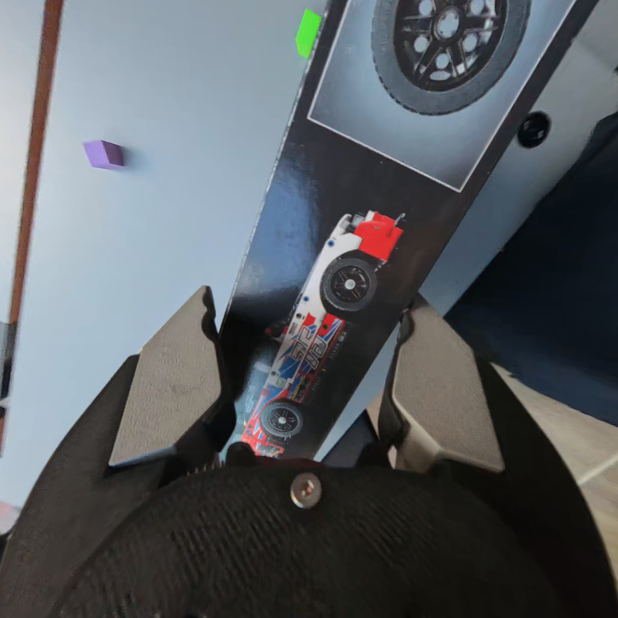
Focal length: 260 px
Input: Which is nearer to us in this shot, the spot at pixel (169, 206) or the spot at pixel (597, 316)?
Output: the spot at pixel (597, 316)
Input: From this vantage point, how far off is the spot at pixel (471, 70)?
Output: 74 millimetres
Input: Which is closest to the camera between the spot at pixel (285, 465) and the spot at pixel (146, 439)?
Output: the spot at pixel (146, 439)
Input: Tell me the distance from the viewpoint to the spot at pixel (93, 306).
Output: 421 millimetres
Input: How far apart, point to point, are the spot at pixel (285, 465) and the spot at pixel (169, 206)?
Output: 361 millimetres
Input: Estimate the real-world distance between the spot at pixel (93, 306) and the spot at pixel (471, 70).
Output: 530 millimetres
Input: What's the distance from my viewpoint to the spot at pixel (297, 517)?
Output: 46 millimetres
